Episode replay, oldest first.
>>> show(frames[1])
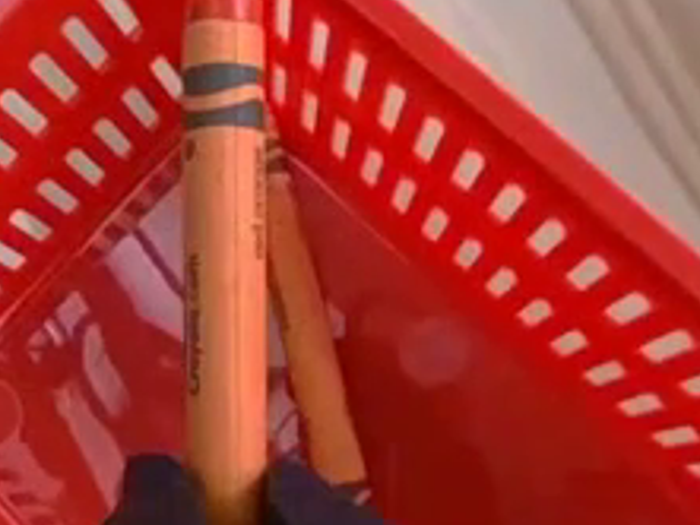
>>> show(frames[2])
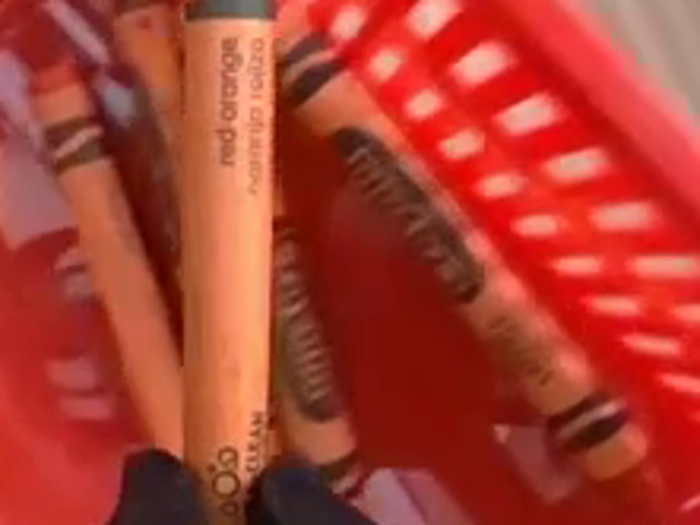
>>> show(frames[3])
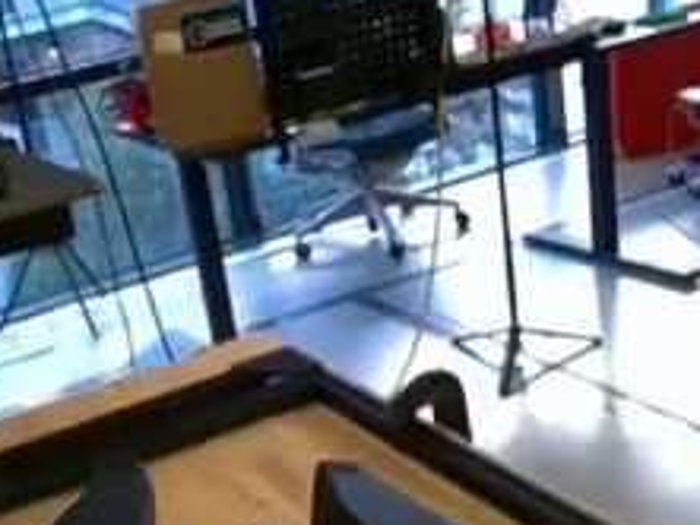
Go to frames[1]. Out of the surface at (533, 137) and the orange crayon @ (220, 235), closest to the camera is the orange crayon @ (220, 235).
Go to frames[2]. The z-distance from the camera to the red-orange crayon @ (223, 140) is 9.9 centimetres.
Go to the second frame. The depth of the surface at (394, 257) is 14.9 centimetres.
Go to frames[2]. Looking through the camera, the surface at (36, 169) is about 14.6 centimetres away.
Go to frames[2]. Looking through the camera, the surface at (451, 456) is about 15.3 centimetres away.
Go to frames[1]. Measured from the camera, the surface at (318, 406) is 17.6 centimetres away.
